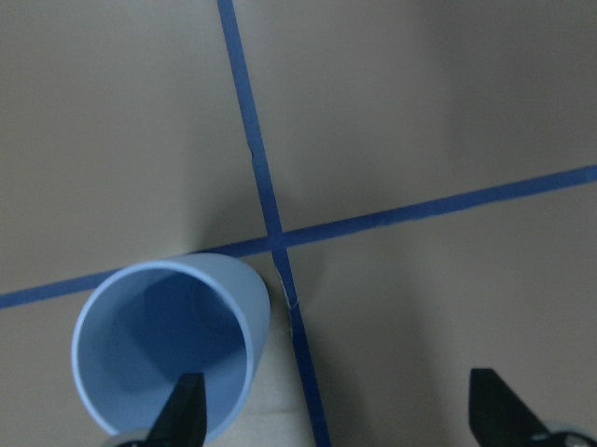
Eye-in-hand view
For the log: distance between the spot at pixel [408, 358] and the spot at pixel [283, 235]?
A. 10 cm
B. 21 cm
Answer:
A. 10 cm
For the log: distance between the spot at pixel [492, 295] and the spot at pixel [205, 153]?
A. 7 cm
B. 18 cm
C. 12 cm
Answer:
B. 18 cm
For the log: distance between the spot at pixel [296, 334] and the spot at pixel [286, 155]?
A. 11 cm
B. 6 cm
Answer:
A. 11 cm
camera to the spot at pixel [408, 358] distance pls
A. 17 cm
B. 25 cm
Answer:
B. 25 cm
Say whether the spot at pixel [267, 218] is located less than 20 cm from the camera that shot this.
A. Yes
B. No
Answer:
B. No
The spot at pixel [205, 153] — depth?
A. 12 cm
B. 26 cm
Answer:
B. 26 cm
